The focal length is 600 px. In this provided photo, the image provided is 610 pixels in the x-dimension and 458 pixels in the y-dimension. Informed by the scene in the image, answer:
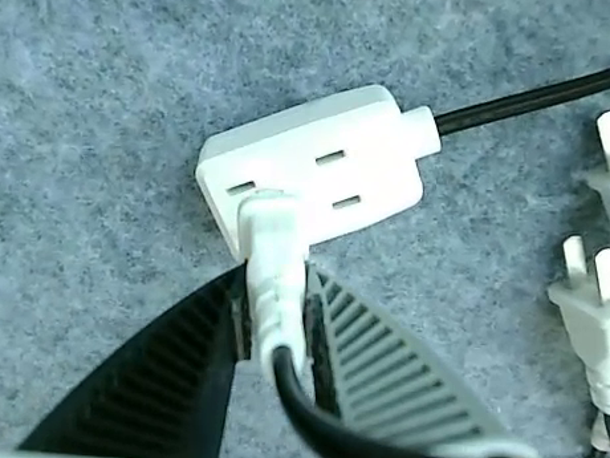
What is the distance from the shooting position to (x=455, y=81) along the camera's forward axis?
15.0 centimetres

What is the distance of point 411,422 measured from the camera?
0.287ft

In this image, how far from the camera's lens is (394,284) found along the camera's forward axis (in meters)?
0.17

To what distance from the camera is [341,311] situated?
0.366 feet

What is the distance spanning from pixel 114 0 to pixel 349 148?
2.50 inches

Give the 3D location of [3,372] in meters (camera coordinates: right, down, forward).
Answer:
(-0.090, 0.042, 0.179)

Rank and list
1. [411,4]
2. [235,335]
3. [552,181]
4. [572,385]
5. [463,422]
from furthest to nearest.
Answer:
[572,385] → [552,181] → [411,4] → [235,335] → [463,422]

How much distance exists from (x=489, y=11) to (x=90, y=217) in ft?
0.37

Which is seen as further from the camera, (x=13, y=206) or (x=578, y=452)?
(x=578, y=452)

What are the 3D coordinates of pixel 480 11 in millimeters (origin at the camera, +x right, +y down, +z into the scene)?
(42, -52, 142)

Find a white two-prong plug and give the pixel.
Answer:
(267, 259)

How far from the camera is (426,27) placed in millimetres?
143

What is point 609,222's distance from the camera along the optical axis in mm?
170

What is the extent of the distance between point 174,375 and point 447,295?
103 mm

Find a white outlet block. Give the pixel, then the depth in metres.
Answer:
(321, 169), 0.140 metres

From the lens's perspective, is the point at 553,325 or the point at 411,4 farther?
the point at 553,325

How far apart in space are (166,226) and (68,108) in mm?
39

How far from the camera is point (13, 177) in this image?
15.2cm

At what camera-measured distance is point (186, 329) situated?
107 millimetres
